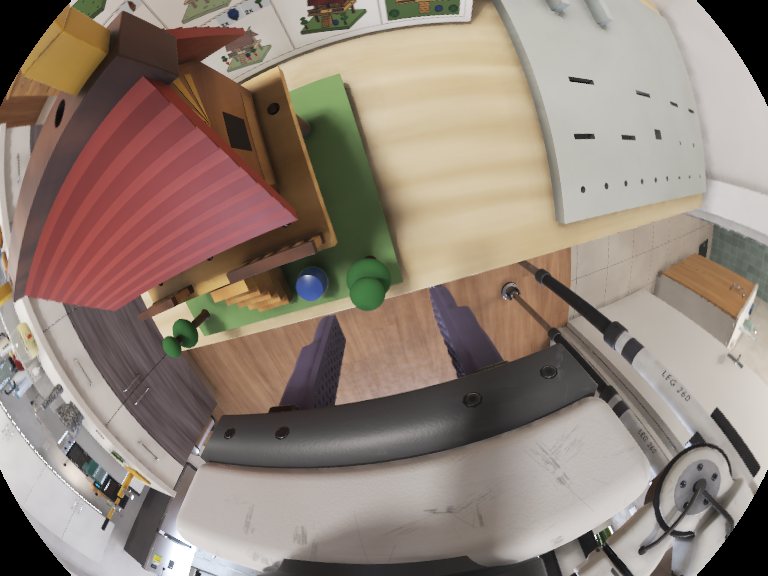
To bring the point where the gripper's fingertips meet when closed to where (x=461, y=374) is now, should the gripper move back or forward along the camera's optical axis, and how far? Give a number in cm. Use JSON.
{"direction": "back", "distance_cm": 6.3}

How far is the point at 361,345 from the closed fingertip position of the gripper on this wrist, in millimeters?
1233

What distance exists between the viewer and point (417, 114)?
233 millimetres

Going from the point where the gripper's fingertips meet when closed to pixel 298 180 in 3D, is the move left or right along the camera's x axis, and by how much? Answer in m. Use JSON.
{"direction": "left", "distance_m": 0.061}

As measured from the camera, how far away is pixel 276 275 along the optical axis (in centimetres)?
25.9

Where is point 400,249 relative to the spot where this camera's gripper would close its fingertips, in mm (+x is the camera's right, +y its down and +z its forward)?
(18, -61, 142)

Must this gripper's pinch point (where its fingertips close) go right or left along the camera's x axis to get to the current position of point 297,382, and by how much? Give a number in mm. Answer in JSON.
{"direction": "left", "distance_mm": 37}

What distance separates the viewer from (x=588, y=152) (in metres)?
0.223

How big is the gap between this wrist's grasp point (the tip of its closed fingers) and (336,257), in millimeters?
140

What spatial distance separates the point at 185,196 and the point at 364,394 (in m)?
1.582

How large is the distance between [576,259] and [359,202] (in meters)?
1.460

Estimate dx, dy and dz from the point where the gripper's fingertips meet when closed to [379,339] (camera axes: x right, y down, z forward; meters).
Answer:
(-0.025, 0.255, 1.179)

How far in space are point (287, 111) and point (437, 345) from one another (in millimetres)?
1341

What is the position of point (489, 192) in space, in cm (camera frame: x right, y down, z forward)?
(12.3, -11.2, 26.8)

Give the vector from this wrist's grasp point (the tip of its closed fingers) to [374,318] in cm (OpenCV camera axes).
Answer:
(-4.9, 13.7, 112.8)

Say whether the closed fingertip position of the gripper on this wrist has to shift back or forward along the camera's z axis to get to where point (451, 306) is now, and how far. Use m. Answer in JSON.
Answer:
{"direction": "back", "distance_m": 0.032}

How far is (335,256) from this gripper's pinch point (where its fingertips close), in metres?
0.140

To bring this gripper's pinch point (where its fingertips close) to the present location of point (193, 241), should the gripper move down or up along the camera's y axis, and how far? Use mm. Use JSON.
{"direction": "up", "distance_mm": 41}

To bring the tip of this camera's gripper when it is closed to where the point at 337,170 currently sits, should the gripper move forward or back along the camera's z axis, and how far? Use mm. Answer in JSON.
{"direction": "forward", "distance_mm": 83}

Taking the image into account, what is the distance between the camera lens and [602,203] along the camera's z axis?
0.249m
